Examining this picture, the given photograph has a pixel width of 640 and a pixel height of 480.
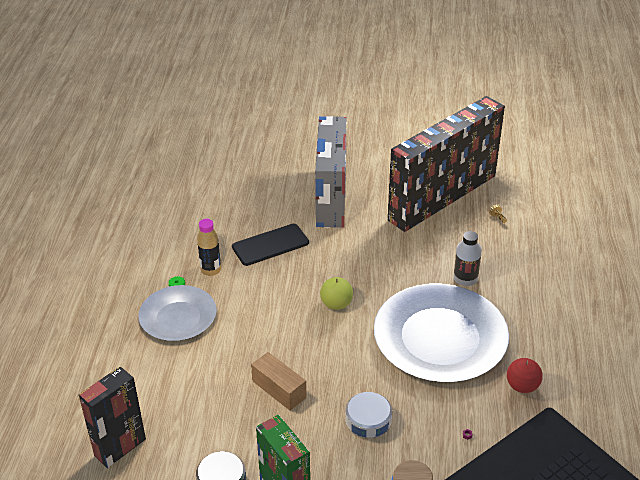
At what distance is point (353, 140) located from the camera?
250.0cm

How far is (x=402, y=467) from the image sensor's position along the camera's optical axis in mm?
1590

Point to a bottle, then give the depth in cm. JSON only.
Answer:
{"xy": [467, 260], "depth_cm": 205.9}

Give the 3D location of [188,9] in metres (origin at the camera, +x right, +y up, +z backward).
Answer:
(-0.395, 0.692, -3.007)

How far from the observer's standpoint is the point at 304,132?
252.7cm

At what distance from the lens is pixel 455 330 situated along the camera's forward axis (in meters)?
2.005

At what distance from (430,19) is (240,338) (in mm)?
1363

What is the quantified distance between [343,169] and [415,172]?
15.4cm

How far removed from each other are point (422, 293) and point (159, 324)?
1.777ft

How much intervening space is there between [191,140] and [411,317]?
0.803 m

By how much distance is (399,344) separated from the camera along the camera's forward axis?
77.71 inches

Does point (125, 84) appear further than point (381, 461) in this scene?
Yes

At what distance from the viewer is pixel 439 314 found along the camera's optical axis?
2.039 metres

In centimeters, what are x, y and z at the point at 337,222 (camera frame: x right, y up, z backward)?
(3.9, 3.9, -224.0)

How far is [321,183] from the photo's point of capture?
2.168m

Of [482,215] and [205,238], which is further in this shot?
[482,215]

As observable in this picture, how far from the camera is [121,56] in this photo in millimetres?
2807
